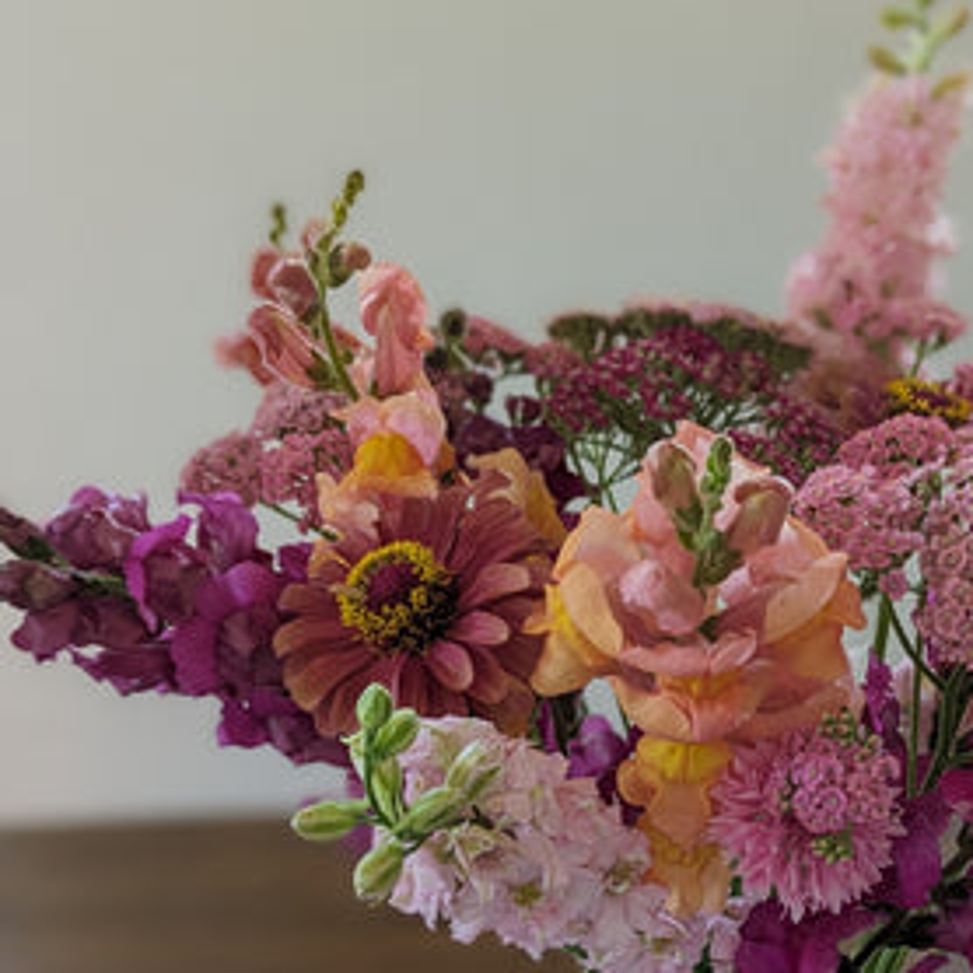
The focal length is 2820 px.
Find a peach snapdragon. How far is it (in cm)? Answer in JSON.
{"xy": [698, 635], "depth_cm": 62.0}
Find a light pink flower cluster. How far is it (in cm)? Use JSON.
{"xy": [540, 862], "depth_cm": 63.3}
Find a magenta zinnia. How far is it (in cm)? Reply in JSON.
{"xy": [421, 610], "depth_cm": 65.1}
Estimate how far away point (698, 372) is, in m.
0.694
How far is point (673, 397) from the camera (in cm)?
69.1
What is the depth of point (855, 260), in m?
0.805
